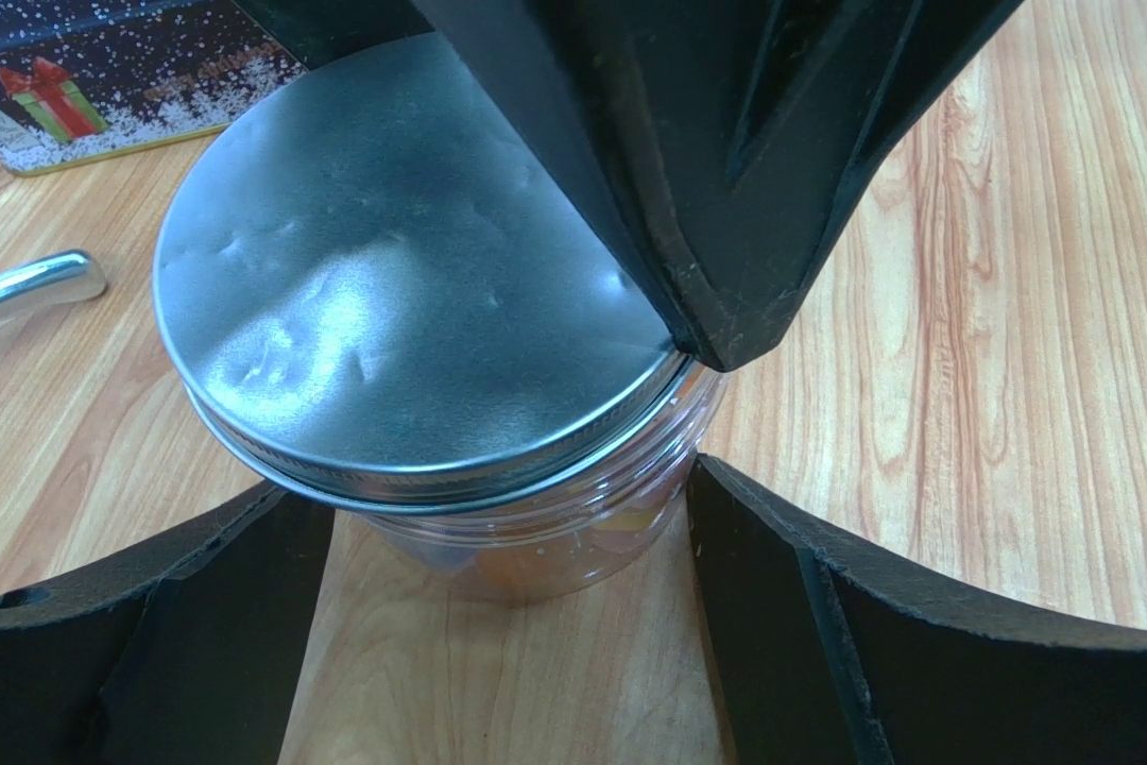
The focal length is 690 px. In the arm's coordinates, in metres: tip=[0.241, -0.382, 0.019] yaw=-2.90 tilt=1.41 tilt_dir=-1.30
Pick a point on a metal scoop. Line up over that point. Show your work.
Metal scoop: pixel (58, 279)
Spot straight below the gripper: (511, 477)
Error right in the picture ≈ -0.126 m
Error up in the picture ≈ 0.061 m
Picture right, in the arm's axes = (cos(yaw), sin(yaw)) = (cos(-2.90), sin(-2.90)) = (-0.971, -0.239)
Picture up, in the arm's axes = (-sin(yaw), cos(yaw)) = (0.239, -0.971)
Move = error right × picture right + error up × picture up = -0.126 × (-0.971, -0.239) + 0.061 × (0.239, -0.971) = (0.137, -0.029) m
Target = tip + move = (0.241, -0.382) + (0.137, -0.029) = (0.378, -0.411) m
Distance to move = √(0.137² + (-0.029)²) = 0.140 m
Lined up to begin with (within 0.02 m)? 0.140 ≥ 0.02, so no
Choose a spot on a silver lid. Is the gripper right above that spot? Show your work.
Silver lid: pixel (416, 336)
Spot straight below the gripper: (511, 477)
Error right in the picture ≈ -0.001 m
Error up in the picture ≈ -0.010 m (measured in the arm's xy plane; from this camera angle, the point appears above the landing spot)
Picture right, in the arm's axes = (cos(yaw), sin(yaw)) = (cos(-2.90), sin(-2.90)) = (-0.971, -0.239)
Picture up, in the arm's axes = (-sin(yaw), cos(yaw)) = (0.239, -0.971)
Move = error right × picture right + error up × picture up = -0.001 × (-0.971, -0.239) + (-0.010) × (0.239, -0.971) = (-0.001, 0.010) m
Target = tip + move = (0.241, -0.382) + (-0.001, 0.010) = (0.240, -0.372) m
Distance to move = √((-0.001)² + 0.010²) = 0.010 m
Lined up (within 0.02 m)? 0.010 < 0.02, so yes
